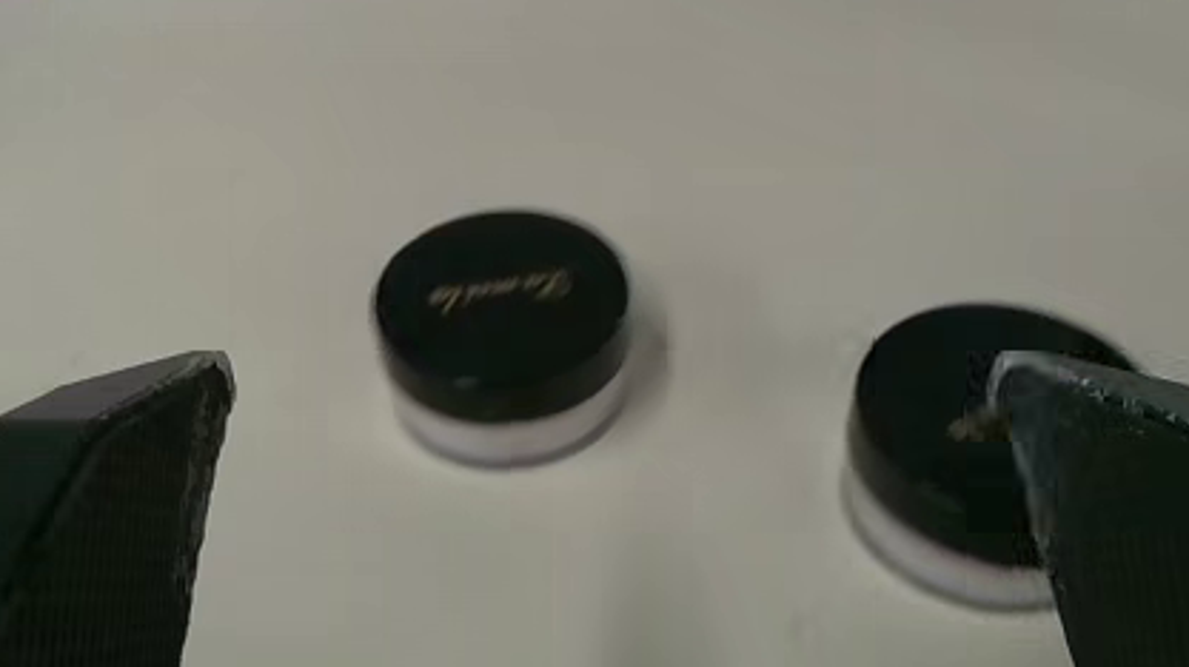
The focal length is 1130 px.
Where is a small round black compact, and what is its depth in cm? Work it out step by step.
Position in the image: (500, 312)
Edge pixels: (380, 339), (628, 339)
Size in the image = 628 − 380 = 248 px
Real size ≈ 4.8 cm
Distance = focal length × real size / size in the image = 1130 × 4.8 / 248 = 21.9 cm
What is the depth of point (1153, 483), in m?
0.08
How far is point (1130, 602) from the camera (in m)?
0.08
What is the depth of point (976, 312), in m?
0.21
